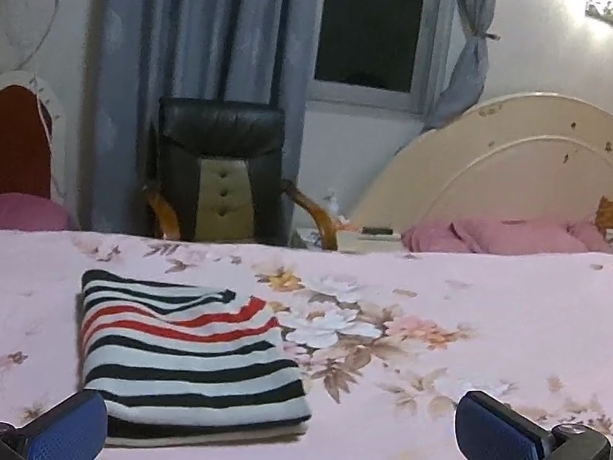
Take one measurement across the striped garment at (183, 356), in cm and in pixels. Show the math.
Real size ≈ 21.0 cm
Endpoints: (78, 359), (288, 355)
Apparent size = sqrt((288 - 78)^2 + (359 - 355)^2) = 210 px
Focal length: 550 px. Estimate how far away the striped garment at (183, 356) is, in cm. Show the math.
Depth = focal length * real size / apparent size = 550 * 21.0 / 210 = 55.0 cm
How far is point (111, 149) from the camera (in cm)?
183.5
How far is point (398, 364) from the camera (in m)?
0.647
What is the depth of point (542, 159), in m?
2.274
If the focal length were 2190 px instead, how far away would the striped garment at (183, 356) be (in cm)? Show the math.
Depth = focal length * real size / apparent size = 2190 * 21.0 / 210 = 219.0 cm
